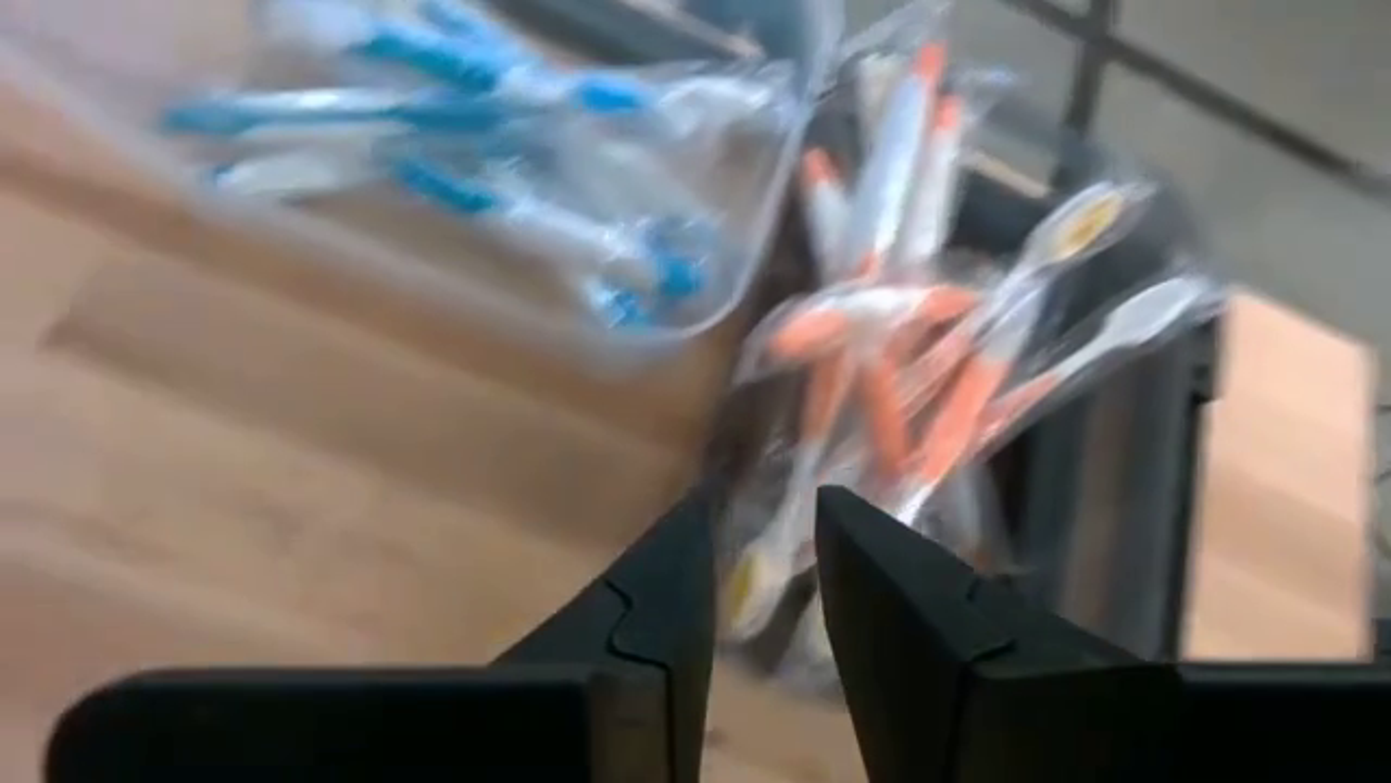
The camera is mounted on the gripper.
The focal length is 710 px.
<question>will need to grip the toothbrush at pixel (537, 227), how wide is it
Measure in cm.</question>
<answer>1.6 centimeters</answer>
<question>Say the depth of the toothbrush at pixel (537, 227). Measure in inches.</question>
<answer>7.9 inches</answer>
